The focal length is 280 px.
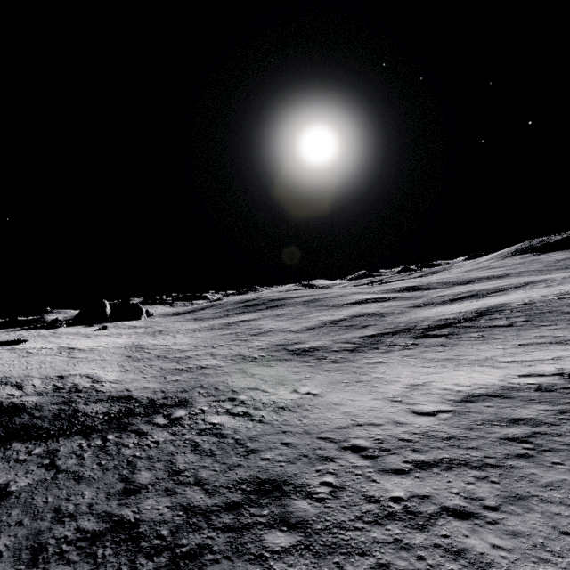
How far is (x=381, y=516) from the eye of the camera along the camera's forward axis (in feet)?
30.6

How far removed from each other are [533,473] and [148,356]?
3820 centimetres

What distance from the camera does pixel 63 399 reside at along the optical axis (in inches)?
959

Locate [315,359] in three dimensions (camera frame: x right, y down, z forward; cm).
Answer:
(311, 754, 2889)

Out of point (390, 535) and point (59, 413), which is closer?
point (390, 535)

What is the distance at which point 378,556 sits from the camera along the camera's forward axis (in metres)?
8.06

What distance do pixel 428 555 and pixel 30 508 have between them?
16.3 meters

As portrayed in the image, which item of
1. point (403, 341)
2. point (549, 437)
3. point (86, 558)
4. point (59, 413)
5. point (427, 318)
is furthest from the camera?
point (427, 318)

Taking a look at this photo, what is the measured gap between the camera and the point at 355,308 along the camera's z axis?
192 feet

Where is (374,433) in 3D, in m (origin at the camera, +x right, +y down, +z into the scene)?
(4.45, 7.37, 14.16)

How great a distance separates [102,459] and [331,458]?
12.7 meters

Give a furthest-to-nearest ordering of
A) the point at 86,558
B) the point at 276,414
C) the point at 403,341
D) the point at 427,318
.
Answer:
the point at 427,318, the point at 403,341, the point at 276,414, the point at 86,558

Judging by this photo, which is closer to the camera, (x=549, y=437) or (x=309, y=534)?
(x=309, y=534)

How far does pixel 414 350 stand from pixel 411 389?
9387mm

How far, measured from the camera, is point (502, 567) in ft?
23.5

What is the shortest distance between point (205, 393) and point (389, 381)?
47.3ft

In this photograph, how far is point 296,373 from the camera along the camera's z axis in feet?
82.9

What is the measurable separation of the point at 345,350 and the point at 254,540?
2288 centimetres

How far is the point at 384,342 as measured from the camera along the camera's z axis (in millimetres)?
31516

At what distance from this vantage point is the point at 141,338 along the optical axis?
5375 centimetres

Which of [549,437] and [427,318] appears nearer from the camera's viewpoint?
[549,437]

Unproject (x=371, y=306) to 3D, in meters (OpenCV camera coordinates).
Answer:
(17.61, 4.43, 57.81)

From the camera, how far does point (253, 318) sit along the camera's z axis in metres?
71.2
